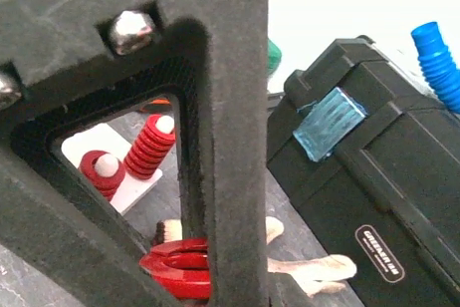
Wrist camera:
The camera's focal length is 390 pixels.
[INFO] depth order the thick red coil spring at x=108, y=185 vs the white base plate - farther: The white base plate
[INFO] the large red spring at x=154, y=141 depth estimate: 306mm
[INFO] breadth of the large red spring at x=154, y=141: 28mm
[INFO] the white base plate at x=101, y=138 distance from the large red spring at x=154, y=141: 64mm
